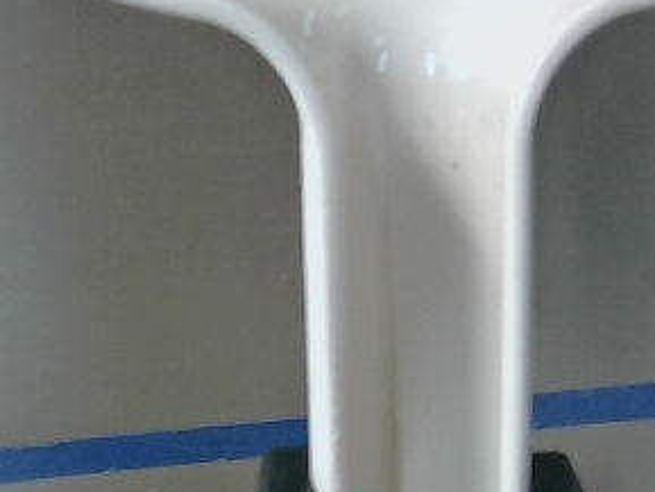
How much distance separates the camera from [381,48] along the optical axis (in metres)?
0.15

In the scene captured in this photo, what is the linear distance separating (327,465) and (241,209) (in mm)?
98

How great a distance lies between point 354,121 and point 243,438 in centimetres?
11.8

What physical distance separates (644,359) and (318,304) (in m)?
0.12

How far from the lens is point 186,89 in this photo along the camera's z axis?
0.22m

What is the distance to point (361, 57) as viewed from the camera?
0.485 ft

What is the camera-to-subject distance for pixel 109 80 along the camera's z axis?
221 millimetres

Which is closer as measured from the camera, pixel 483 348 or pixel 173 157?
pixel 483 348

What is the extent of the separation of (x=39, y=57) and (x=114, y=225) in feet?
0.13

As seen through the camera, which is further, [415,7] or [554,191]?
[554,191]

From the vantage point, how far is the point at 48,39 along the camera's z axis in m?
0.22

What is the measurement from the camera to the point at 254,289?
0.23m

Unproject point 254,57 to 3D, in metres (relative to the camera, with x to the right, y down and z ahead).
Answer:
(-0.015, -0.039, 0.220)

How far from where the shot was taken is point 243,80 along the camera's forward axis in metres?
0.22

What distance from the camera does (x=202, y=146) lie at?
225 mm

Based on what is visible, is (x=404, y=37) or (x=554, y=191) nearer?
(x=404, y=37)

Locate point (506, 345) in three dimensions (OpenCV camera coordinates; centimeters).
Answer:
(2.4, 1.3, 14.1)

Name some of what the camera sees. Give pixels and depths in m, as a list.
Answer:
- handle [418,293]: 0.146 m
